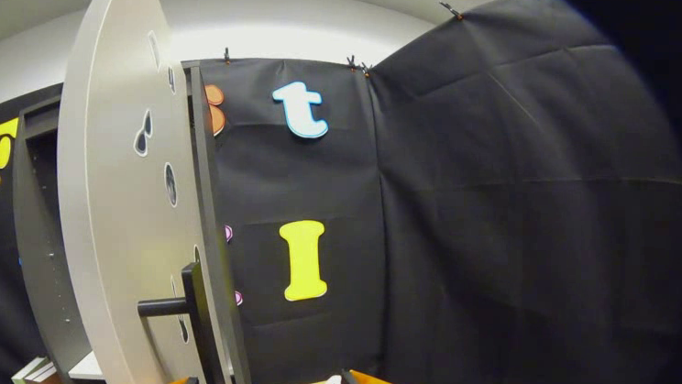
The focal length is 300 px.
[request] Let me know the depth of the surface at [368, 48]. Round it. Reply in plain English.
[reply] The camera is separated from the surface at [368, 48] by 133 centimetres.
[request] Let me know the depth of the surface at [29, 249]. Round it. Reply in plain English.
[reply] The camera is separated from the surface at [29, 249] by 30 centimetres.
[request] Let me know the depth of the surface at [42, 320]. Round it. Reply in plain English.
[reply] The camera is separated from the surface at [42, 320] by 28 centimetres.
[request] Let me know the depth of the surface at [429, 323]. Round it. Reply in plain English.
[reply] The camera is separated from the surface at [429, 323] by 103 centimetres.
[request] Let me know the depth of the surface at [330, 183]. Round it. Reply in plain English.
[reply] The camera is separated from the surface at [330, 183] by 114 centimetres.
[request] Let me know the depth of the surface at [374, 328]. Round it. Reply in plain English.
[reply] The camera is separated from the surface at [374, 328] by 117 centimetres.
